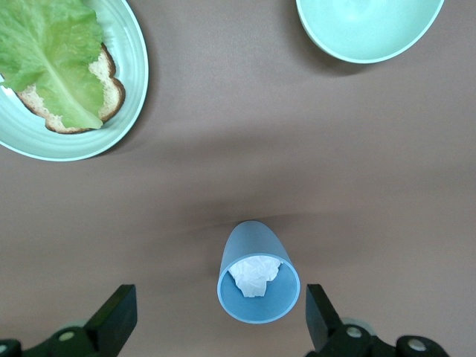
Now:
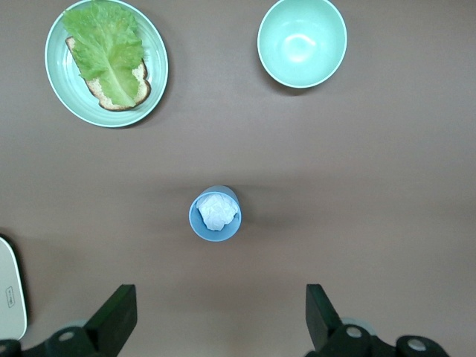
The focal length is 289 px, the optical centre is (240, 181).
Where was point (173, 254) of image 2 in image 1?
[193, 318]
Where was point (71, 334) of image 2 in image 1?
on the gripper
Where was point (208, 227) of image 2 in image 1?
[245, 294]
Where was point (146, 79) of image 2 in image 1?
[114, 76]
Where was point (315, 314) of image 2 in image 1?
on the gripper
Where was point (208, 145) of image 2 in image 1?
[225, 165]
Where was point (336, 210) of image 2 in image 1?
[414, 231]
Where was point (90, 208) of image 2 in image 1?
[65, 275]
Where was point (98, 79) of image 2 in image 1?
[35, 88]
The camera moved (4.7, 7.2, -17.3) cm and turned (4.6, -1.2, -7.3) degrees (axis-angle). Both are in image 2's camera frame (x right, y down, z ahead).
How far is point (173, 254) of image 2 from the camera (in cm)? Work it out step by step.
In image 1: (193, 318)
Lens distortion: small
Corrected for the turn = (193, 318) rotated by (-4.6, 1.2, 7.3) degrees = (178, 340)
Disparity in y = 340 - 254 = 86 px
Pixels from centre = 340 - 181 = 159 px
Depth = (focal length * move down - pixels from centre * move ahead) / disparity = (289 * 7.2 - 159 * (-17.3)) / 86 = (2080.8 - (-2750.7)) / 86 = 4831.5 / 86 = 56.2 cm
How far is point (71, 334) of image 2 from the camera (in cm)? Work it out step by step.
In image 1: it moves with the camera, so can't triangulate
Estimated depth ≈ 10.4 cm
